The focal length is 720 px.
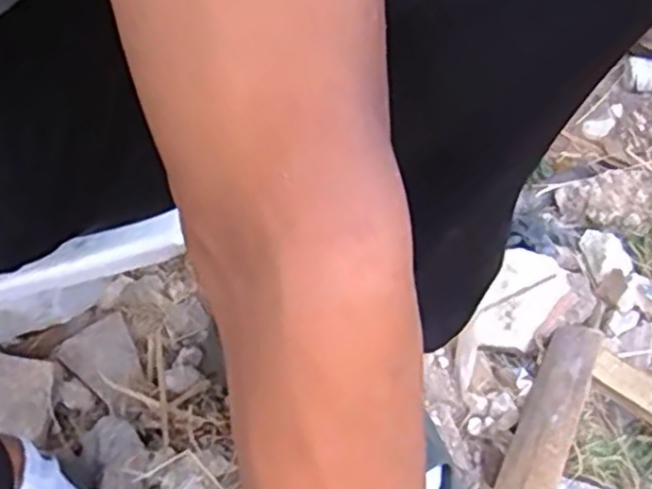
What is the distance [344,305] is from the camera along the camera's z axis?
0.654 ft

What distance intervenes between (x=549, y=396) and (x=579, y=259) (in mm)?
142

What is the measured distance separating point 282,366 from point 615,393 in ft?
1.096

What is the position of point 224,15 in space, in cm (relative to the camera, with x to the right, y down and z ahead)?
(-2.2, -5.3, 17.0)

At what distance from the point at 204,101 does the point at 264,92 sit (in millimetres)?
16

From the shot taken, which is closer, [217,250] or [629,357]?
[217,250]

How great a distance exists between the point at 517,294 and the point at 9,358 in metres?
0.369

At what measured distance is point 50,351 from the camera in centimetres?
56.8

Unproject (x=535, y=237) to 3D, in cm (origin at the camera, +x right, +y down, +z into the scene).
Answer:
(16.6, -0.6, 54.4)

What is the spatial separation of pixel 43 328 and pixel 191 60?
44.8 cm

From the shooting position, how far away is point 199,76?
0.181 metres

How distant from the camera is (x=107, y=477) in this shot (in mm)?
469

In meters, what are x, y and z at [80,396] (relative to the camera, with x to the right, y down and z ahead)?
(-0.168, 0.107, 0.545)

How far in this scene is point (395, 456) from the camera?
23.3 cm

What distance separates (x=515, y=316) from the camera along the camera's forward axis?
526 mm

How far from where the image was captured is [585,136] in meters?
0.667

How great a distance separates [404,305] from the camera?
0.209 m

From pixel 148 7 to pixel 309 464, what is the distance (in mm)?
137

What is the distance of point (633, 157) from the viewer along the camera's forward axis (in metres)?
0.626
